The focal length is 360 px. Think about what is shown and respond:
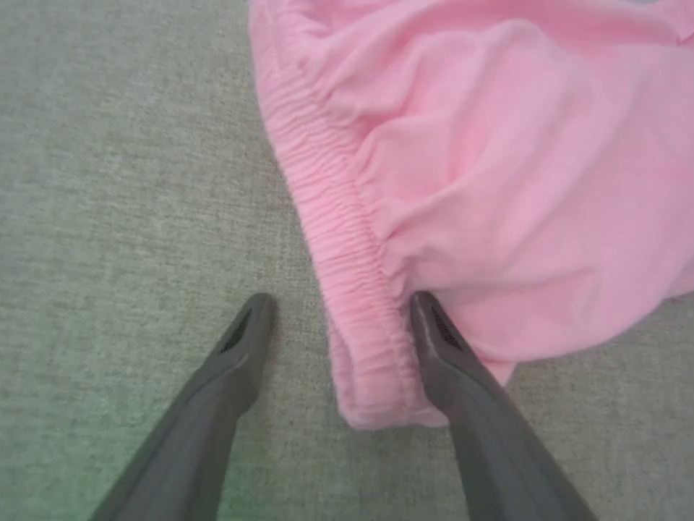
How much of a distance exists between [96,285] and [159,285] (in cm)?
1.5

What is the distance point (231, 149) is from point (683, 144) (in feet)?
0.492

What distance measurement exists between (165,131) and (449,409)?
11.2cm

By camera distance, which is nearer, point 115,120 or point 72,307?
point 72,307

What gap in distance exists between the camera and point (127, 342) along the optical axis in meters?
0.088

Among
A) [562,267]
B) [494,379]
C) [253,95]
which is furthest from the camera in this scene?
[253,95]

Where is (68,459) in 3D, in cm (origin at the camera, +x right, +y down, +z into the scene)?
(-6.2, 4.5, 7.9)

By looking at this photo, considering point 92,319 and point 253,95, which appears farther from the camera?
point 253,95

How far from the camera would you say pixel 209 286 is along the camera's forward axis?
0.314ft

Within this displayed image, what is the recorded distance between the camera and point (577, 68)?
4.38 inches

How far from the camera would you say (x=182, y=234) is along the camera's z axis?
99mm

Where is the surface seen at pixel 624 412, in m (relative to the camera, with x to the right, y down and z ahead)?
(0.085, 0.047, 0.106)

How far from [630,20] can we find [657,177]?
0.096 meters

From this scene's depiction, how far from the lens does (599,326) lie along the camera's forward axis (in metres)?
0.094

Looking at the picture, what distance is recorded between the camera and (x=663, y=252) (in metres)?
0.100

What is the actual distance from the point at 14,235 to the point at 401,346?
0.346 ft

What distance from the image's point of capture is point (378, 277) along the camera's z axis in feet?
0.322

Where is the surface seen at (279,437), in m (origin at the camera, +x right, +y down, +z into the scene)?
(-0.017, 0.043, 0.088)

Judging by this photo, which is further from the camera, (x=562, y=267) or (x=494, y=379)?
(x=562, y=267)

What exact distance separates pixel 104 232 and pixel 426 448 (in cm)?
10.3

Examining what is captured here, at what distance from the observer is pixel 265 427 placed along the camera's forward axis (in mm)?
88

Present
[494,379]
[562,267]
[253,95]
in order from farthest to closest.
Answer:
[253,95] → [562,267] → [494,379]

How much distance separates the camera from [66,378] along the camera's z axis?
8.3 centimetres
